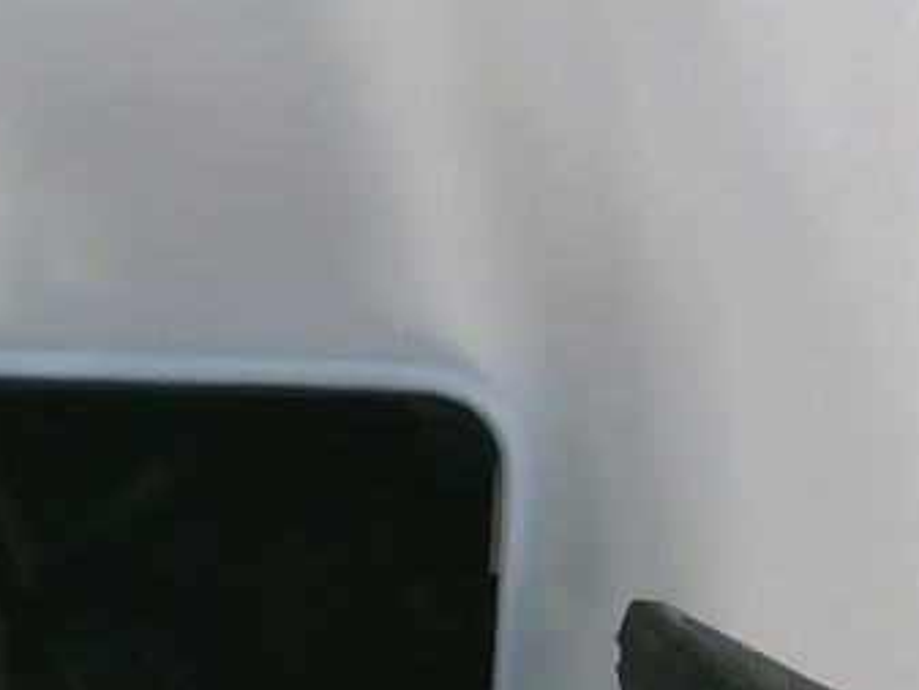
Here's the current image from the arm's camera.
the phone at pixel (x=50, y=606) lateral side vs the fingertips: Left
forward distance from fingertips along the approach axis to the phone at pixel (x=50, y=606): 1.1 cm
